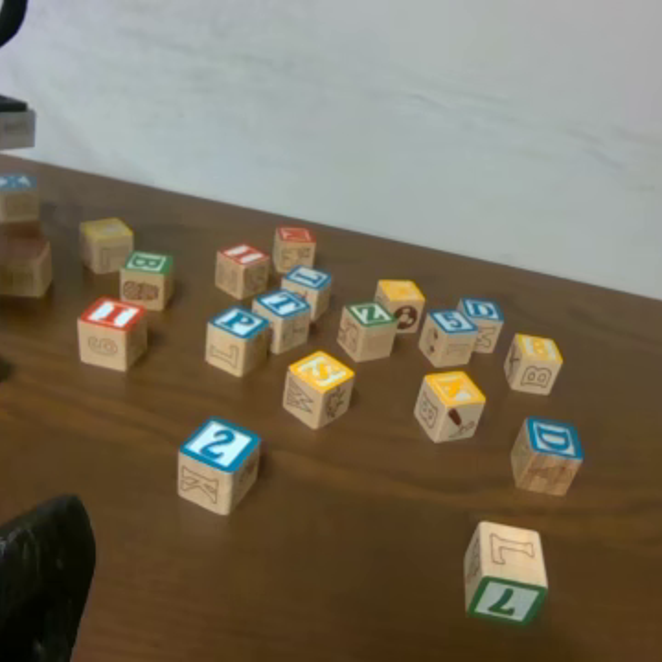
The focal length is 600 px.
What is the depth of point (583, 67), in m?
0.526
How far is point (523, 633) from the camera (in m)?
0.271
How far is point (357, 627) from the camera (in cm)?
25.7
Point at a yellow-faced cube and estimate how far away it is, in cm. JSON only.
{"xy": [319, 387], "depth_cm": 34.3}
